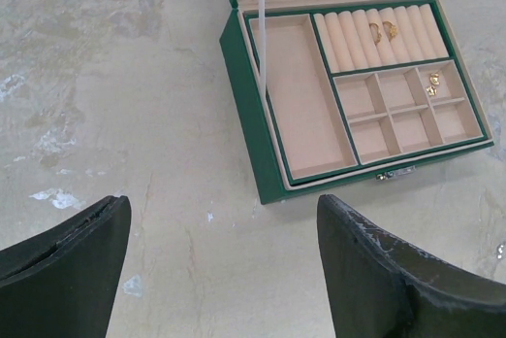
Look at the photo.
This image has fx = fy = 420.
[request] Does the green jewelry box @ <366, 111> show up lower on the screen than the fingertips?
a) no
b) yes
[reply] a
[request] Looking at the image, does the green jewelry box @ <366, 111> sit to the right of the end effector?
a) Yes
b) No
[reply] a
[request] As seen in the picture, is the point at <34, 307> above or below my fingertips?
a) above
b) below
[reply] b
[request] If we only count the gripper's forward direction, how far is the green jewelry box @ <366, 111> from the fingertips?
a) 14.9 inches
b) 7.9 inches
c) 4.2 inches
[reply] b
